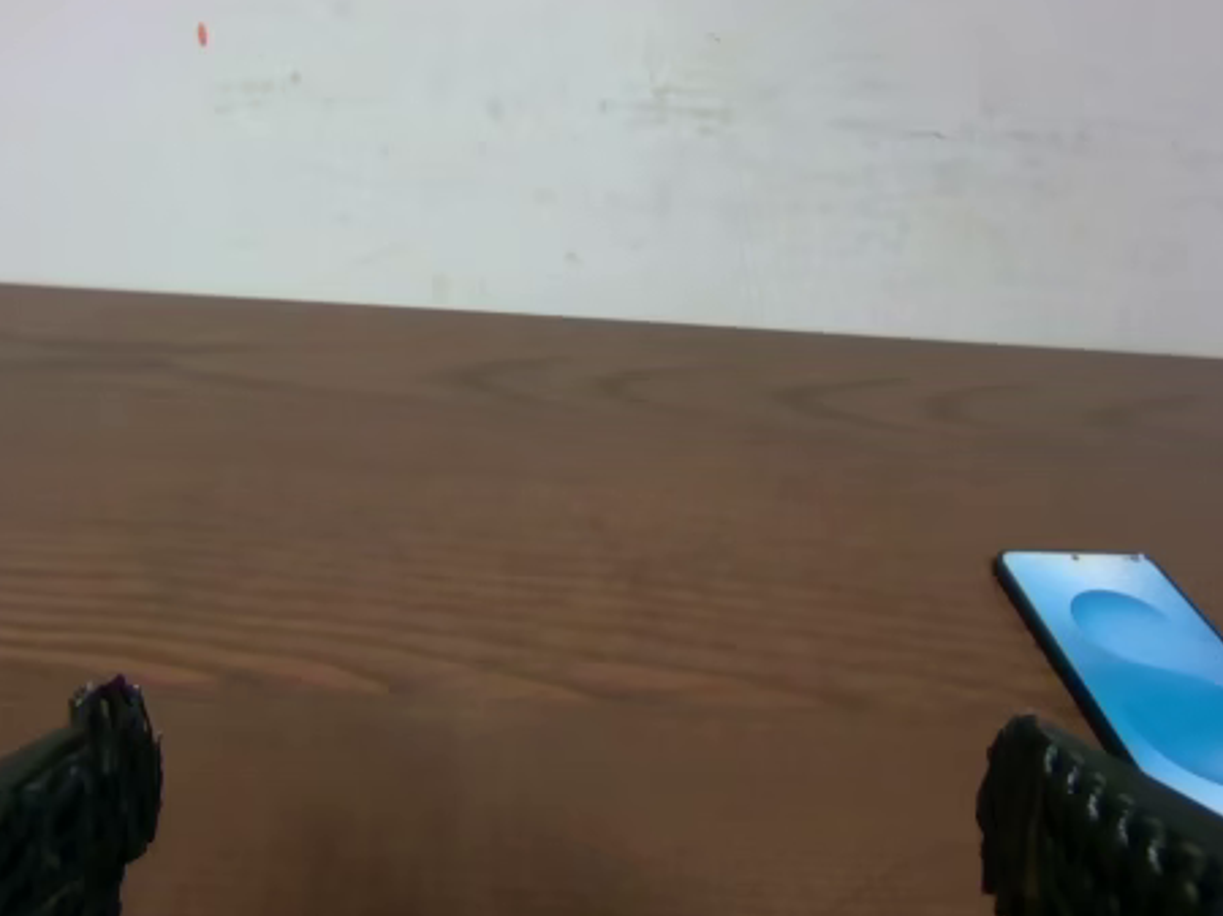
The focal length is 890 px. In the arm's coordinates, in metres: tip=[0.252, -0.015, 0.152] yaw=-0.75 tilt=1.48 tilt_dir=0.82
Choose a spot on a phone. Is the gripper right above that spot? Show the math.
Phone: pixel (1175, 702)
Spot straight below the gripper: below the picture
Error right in the picture ≈ 0.230 m
Error up in the picture ≈ 0.162 m
Picture right, in the arm's axes = (cos(yaw), sin(yaw)) = (cos(-0.75), sin(-0.75)) = (0.732, -0.682)
Picture up, in the arm's axes = (-sin(yaw), cos(yaw)) = (0.682, 0.732)
Move = error right · picture right + error up · picture up = 0.230 · (0.732, -0.682) + 0.162 · (0.682, 0.732) = (0.279, -0.038) m
New position = tip + move = (0.252, -0.015) + (0.279, -0.038) = (0.531, -0.053) m
Distance to move = √(0.279² + (-0.038)²) = 0.282 m
Lined up (within 0.02 m)? 0.282 ≥ 0.02, so no
